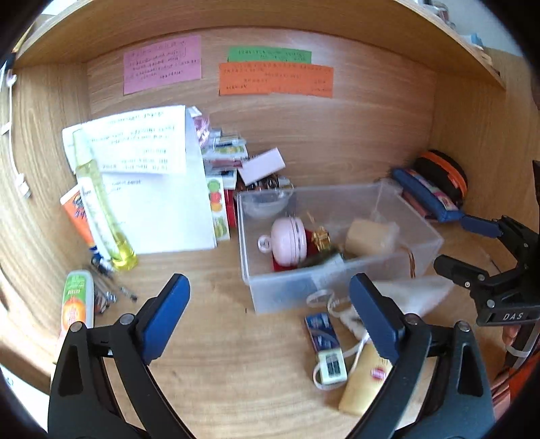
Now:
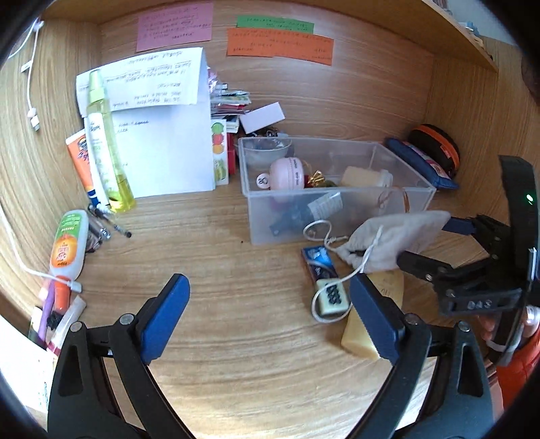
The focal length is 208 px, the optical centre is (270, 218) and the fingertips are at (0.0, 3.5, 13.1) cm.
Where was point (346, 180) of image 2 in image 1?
[351, 236]
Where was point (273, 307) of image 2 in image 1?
[277, 375]
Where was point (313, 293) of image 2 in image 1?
[314, 362]
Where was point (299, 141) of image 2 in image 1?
[301, 192]
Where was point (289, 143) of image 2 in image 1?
[291, 191]
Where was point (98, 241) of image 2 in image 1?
[105, 304]
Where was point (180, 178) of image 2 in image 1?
[180, 237]
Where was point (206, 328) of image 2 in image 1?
[217, 395]
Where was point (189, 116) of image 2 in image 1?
[181, 177]
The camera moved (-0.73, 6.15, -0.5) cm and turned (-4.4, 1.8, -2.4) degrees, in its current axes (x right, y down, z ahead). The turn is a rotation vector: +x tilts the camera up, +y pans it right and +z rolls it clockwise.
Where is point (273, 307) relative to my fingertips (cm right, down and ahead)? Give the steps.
Match in image 1: (277, 375)
Lens distortion: too large to triangulate
Depth by eye ≈ 17.8 cm
Right of the camera ≈ 0.3 cm
Down from the camera ≈ 8.1 cm
From the fingertips = (right, down, depth) - fingertips = (0.3, 8.1, 17.8) - (0.0, 3.5, 13.1) = (0.3, 4.6, 4.7) cm
Between the fingers? no
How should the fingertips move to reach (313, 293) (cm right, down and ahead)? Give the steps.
Match in image 1: (314, 362)
Lens distortion: too large to triangulate
Depth by eye ≈ 19.0 cm
Right of the camera ≈ 4.2 cm
Down from the camera ≈ 7.2 cm
From the fingertips = (right, down, depth) - fingertips = (4.2, 7.2, 19.0) - (0.0, 3.5, 13.1) = (4.2, 3.7, 5.9) cm
Between the fingers? no
